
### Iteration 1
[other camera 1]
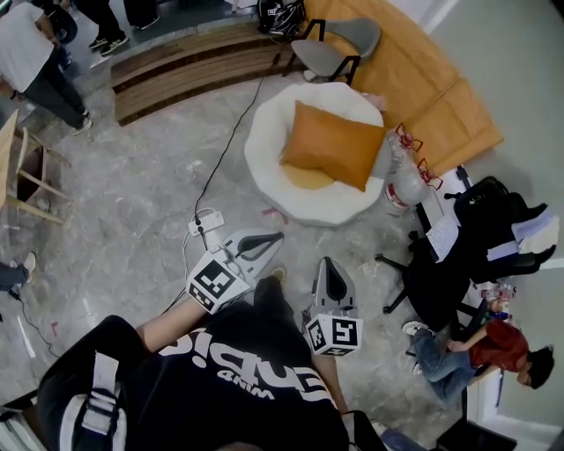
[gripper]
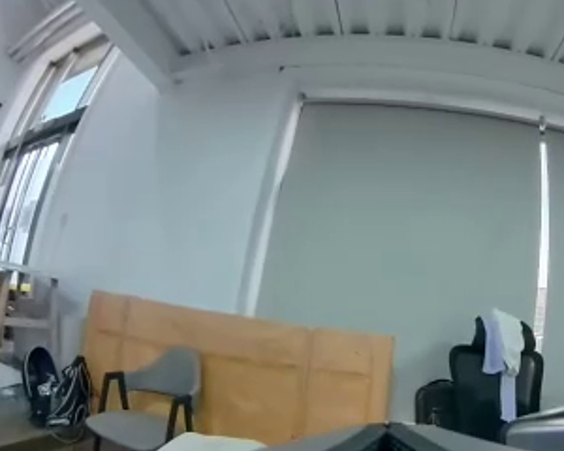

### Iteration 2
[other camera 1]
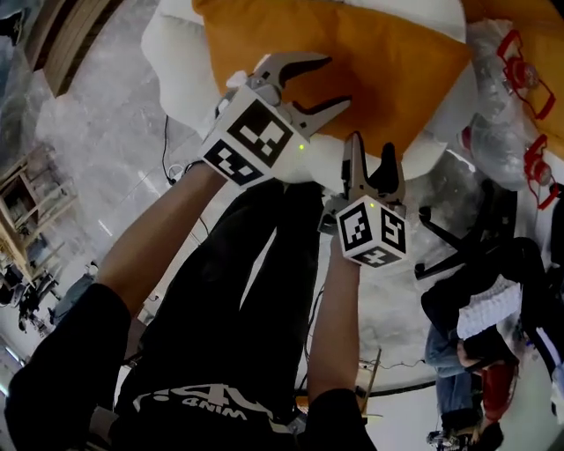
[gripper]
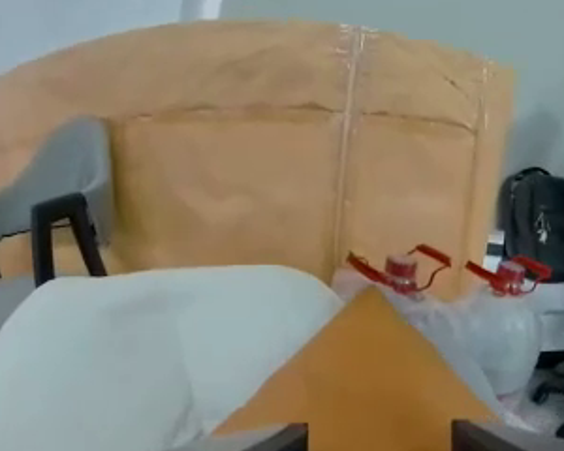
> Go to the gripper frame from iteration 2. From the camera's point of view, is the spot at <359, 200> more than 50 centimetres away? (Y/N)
Y
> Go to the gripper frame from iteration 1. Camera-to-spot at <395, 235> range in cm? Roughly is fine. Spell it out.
One hundred fifty-six centimetres
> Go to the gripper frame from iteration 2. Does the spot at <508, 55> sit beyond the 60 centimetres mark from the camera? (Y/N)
Y
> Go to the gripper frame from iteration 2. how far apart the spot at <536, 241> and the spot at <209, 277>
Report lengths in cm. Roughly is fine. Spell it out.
Ninety-four centimetres
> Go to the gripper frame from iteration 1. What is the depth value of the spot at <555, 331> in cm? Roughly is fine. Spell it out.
One hundred four centimetres
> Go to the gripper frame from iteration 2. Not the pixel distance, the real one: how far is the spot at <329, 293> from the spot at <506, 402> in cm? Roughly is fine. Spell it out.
Fifty-three centimetres
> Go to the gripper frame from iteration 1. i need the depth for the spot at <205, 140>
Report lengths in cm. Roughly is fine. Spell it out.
Two hundred nine centimetres
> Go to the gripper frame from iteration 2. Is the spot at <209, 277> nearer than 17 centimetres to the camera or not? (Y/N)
N
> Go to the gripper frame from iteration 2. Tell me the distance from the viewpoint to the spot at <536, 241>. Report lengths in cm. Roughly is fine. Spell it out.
Sixty-six centimetres
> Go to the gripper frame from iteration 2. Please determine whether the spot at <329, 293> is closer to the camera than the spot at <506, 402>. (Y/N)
Y
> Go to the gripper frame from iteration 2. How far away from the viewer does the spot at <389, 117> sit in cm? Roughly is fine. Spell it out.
Sixty-two centimetres
